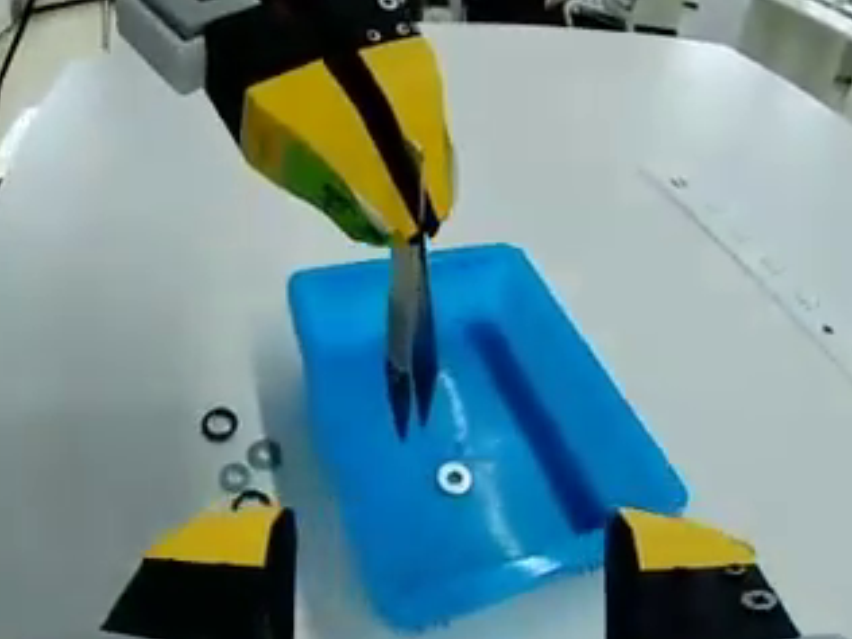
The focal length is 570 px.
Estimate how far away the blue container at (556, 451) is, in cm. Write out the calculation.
Actual span ≈ 13.3 cm
Edge pixels: (324, 465), (600, 365)
Apparent span = √((600 - 324)² + (465 - 365)²) = 294 px
Depth = focal length × actual span / apparent span = 570 × 13.3 / 294 = 25.8 cm
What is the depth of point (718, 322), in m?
0.35
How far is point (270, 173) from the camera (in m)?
0.14
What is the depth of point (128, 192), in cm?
38.7
